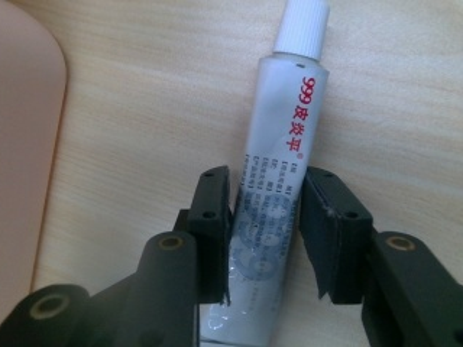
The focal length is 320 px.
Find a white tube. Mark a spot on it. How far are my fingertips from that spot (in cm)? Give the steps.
Where the fingertips would meet: pixel (263, 191), depth ≈ 11.2 cm
White tube: pixel (238, 324), depth ≈ 9.2 cm
Forward = object depth - fingertip depth = 9.2 - 11.2 = -2.0 cm
Right of the fingertips ≈ -0.9 cm
Down from the fingertips ≈ 3.8 cm
Total distance = √(forward² + right² + down²) = √((-2.0)² + (-0.9)² + 3.8²) = 4.4 cm
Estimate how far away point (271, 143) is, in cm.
8.4
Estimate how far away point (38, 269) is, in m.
0.140
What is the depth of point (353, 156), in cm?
10.9
